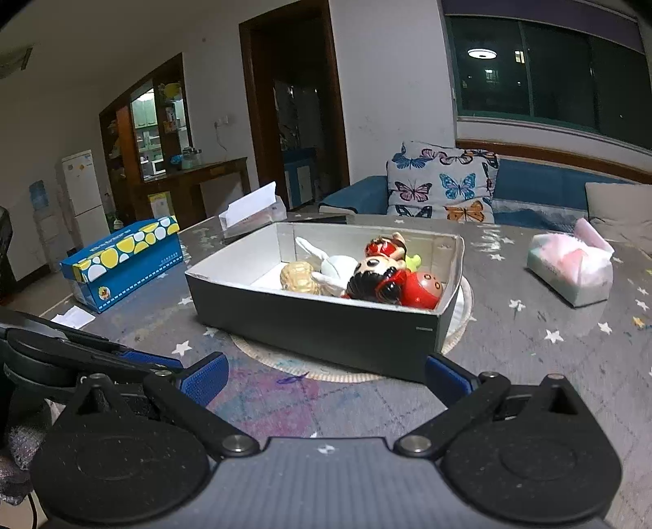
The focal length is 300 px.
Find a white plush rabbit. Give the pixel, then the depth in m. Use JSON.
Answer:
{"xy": [334, 267], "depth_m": 0.350}

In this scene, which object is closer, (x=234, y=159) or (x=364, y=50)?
(x=364, y=50)

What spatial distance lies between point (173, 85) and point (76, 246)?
8.524 ft

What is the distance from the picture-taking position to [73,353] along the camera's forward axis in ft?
0.311

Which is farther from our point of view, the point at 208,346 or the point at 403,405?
the point at 208,346

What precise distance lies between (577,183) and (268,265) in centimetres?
194.5

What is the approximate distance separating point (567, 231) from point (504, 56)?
1.646 metres

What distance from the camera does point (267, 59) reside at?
2.198 metres

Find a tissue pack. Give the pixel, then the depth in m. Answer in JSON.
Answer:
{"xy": [571, 269], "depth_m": 0.283}

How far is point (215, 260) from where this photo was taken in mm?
367

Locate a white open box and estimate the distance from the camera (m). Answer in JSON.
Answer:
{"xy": [326, 339], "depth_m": 0.259}

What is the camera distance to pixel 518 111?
6.151ft

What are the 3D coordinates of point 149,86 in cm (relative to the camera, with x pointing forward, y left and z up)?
(272.8, 222.2, 244.5)

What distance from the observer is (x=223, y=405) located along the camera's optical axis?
0.238 meters

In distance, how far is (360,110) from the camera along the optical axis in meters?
1.918

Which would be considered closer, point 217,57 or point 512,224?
point 512,224

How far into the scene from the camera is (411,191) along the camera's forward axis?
5.278 feet

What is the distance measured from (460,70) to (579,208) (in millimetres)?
1520

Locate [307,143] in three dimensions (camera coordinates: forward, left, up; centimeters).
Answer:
(387.4, 25.9, 190.3)

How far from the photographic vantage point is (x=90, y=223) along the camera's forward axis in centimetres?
315.3

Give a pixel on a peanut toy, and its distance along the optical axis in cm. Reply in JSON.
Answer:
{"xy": [300, 277], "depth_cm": 35.5}

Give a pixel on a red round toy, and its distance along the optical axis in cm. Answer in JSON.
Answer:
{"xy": [424, 289], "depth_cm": 28.4}
